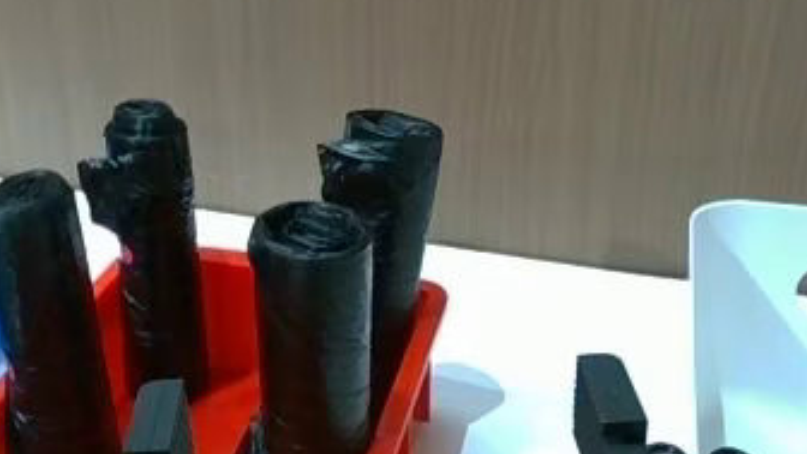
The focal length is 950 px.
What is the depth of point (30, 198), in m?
0.365
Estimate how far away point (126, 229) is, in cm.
45.7
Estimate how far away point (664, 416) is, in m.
0.493
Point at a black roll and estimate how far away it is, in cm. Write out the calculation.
Position in the image: (63, 435)
Endpoints: (1, 341), (96, 326)
Size in pixels = sqrt((96 - 1)**2 + (341 - 326)**2) = 96 px
Actual size ~ 3.7 cm
Distance from the camera = focal length * actual size / size in pixels = 950 * 3.7 / 96 = 36.6 cm
